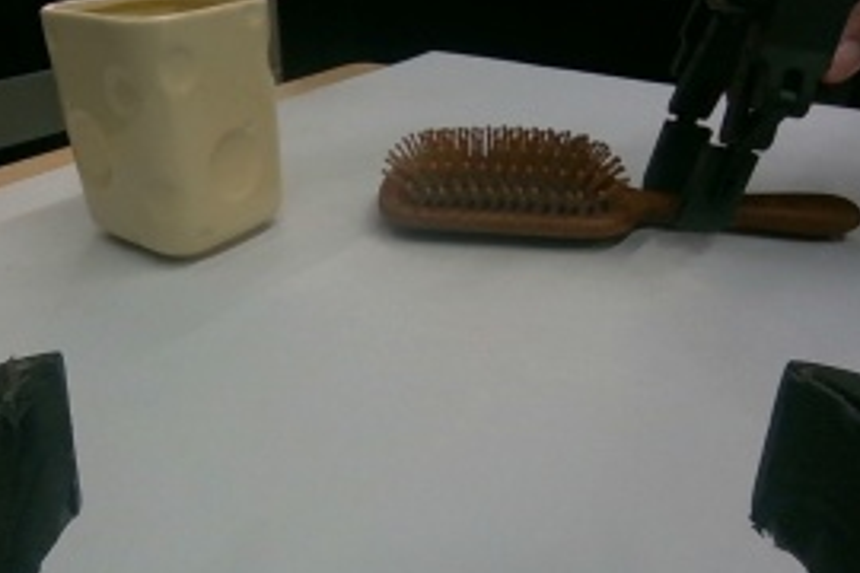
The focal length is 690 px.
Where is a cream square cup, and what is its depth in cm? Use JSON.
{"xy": [160, 49], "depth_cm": 27.9}
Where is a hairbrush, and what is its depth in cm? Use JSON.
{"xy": [517, 183], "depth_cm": 33.5}
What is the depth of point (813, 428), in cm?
7.7
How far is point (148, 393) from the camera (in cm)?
25.4
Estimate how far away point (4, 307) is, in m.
0.306
